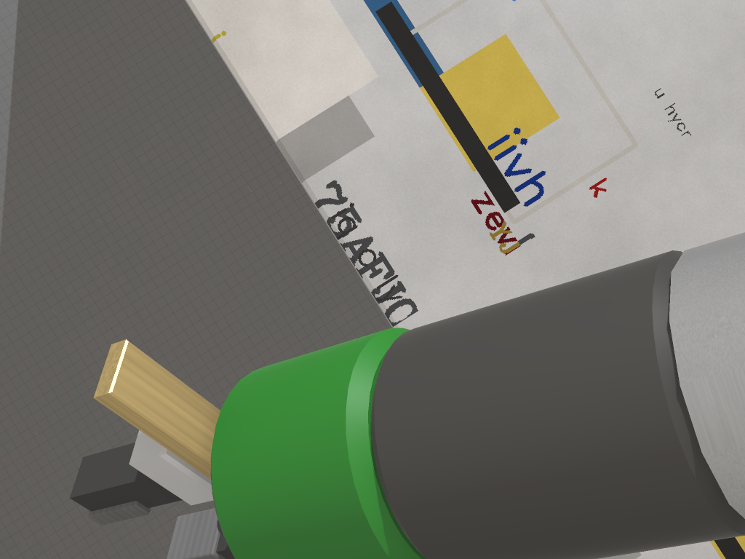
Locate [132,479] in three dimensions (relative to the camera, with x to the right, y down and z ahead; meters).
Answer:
(-0.061, 0.051, 0.295)

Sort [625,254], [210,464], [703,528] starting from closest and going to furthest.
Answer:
[703,528] < [210,464] < [625,254]

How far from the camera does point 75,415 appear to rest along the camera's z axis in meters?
1.402

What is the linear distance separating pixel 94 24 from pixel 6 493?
584 mm

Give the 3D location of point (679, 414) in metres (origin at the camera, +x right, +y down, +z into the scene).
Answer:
(0.057, 0.025, 0.213)

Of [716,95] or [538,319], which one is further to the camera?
[716,95]

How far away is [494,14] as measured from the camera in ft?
1.633

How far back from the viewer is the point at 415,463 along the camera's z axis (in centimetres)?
24.3

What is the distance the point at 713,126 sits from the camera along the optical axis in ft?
1.626

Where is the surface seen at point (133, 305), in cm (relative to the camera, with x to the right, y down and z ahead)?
(-29.2, 3.2, 140.8)

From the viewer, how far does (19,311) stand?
55.43 inches

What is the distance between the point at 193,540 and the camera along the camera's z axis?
32.8cm

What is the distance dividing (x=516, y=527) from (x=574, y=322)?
44 millimetres

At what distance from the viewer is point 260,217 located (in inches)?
55.64

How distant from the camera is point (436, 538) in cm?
24.6

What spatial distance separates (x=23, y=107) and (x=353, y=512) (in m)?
1.272

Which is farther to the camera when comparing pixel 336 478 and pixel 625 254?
pixel 625 254

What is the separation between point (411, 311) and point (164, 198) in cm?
96.9

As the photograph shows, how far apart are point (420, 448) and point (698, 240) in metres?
0.287

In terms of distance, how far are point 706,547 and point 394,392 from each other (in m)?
0.288

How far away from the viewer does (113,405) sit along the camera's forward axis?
0.262 meters

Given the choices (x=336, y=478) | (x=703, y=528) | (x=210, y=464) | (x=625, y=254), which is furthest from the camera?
(x=625, y=254)

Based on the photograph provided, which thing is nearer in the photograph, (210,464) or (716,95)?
(210,464)
